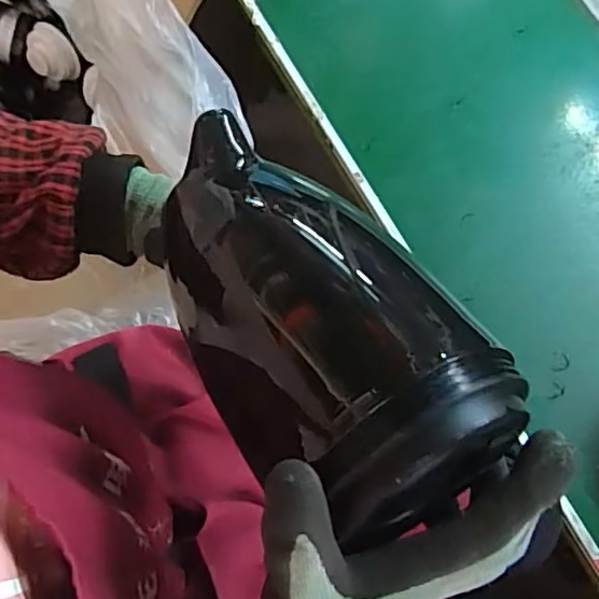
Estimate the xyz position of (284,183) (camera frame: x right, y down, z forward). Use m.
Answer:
(-0.007, -0.061, 0.338)

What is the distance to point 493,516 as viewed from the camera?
9.95 inches

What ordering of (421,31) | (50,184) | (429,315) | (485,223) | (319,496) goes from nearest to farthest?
(319,496) → (429,315) → (50,184) → (485,223) → (421,31)

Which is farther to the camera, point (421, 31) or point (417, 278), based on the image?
point (421, 31)

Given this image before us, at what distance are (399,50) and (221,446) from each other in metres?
0.489

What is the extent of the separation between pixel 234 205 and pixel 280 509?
0.190 meters

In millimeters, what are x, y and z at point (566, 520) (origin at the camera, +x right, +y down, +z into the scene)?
(246, 204, 542)

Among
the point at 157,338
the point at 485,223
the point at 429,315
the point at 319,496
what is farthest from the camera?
the point at 485,223

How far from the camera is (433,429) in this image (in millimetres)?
226

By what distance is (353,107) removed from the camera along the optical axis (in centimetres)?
69.9

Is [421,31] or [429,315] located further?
[421,31]

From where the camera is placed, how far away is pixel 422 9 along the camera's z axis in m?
0.734

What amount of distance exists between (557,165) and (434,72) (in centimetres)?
17.4

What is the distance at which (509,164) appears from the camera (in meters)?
0.659

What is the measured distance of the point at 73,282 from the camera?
70.7cm

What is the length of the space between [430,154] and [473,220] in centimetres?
8.9

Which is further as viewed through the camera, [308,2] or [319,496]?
[308,2]

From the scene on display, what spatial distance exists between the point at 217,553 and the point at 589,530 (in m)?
0.341

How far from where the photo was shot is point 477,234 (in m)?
0.640

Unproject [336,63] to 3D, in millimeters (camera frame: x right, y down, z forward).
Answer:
(45, -267, 719)

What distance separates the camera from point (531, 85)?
26.87 inches

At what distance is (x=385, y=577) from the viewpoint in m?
0.252

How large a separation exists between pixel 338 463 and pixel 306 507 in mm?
21
